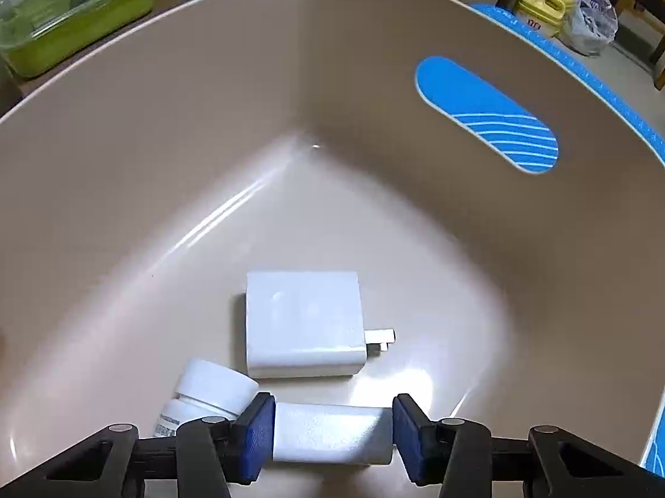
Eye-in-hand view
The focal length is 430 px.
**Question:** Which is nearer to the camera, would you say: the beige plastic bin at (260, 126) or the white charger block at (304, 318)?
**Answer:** The white charger block

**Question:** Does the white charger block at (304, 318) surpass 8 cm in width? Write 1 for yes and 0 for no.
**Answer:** 0

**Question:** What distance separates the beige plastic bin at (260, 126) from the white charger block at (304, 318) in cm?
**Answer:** 11 cm

